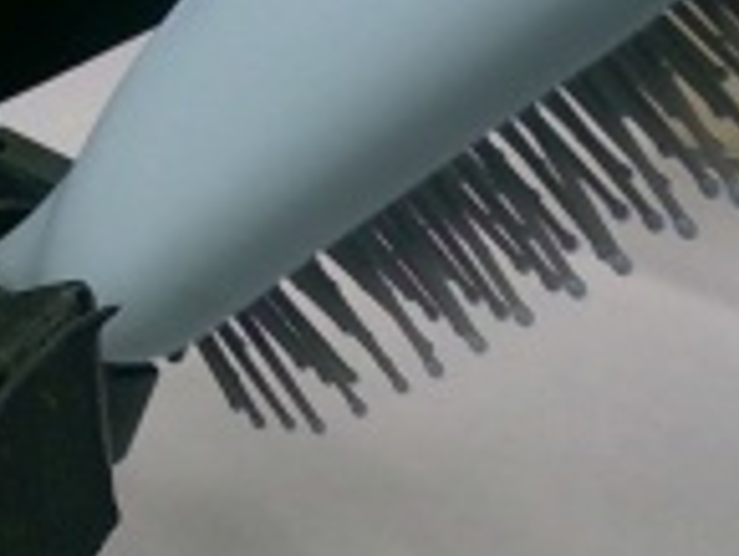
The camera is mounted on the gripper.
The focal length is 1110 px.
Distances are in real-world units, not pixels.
(1) Distance from the spot at (186, 283) to the spot at (364, 492)? A rough figure will do.
Solution: 0.13 meters
(2) Next: the spot at (247, 170) or the spot at (364, 492), which is closer to the camera?
Solution: The spot at (247, 170)
(3) Distance of the spot at (38, 267) from the lens? A rough figure will do.
Solution: 0.14 meters
(4) How much distance separates the camera from the spot at (379, 94)? A rough figure will do.
Solution: 0.10 meters
(5) Are the camera and the spot at (731, 441) separated by more than 0.3 meters?
Solution: No
(6) How far away from the viewer does the spot at (186, 283) sit? A rough figure will do.
Solution: 0.12 meters
(7) What's the distance from my viewpoint to the spot at (445, 7)? A rough figure will do.
Solution: 0.10 meters
